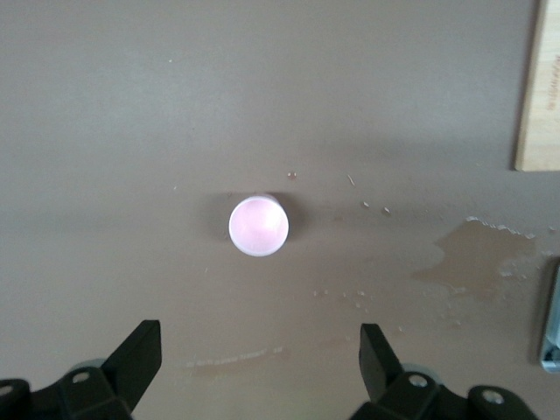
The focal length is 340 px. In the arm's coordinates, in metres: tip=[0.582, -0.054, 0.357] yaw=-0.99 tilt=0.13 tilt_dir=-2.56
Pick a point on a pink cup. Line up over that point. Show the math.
Pink cup: pixel (259, 225)
Where the gripper would land: (274, 213)
Error right in the image ≈ -0.021 m
Error up in the image ≈ -0.015 m
Image right, in the arm's axes = (cos(yaw), sin(yaw)) = (cos(-0.99), sin(-0.99)) = (0.549, -0.836)
Image up, in the arm's axes = (-sin(yaw), cos(yaw)) = (0.836, 0.549)
Move = error right × image right + error up × image up = -0.021 × (0.549, -0.836) + (-0.015) × (0.836, 0.549) = (-0.024, 0.009) m
New position = tip + move = (0.582, -0.054) + (-0.024, 0.009) = (0.558, -0.045) m
Distance to move = √((-0.024)² + 0.009²) = 0.026 m
Lined up to begin with (within 0.02 m)? 0.026 ≥ 0.02, so no
